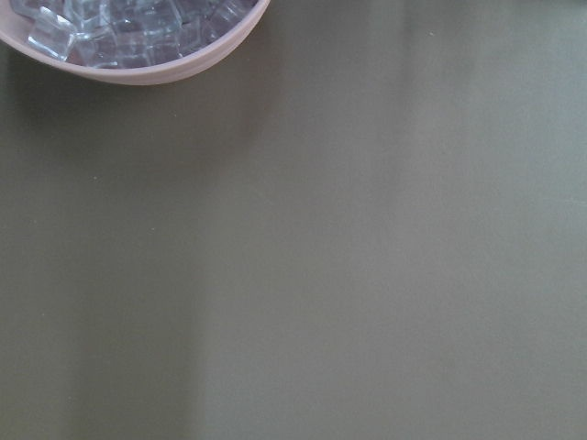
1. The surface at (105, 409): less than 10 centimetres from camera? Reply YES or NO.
NO
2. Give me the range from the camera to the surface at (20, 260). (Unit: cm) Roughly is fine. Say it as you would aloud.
thirty-one centimetres
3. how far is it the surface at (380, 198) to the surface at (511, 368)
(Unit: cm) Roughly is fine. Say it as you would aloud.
seventeen centimetres
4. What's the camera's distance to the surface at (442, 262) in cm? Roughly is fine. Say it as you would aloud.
thirty-three centimetres
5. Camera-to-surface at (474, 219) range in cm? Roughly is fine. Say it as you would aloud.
thirty-four centimetres
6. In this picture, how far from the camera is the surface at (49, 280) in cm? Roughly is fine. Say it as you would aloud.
thirty-one centimetres
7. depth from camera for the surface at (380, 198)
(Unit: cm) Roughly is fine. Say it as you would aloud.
thirty-three centimetres
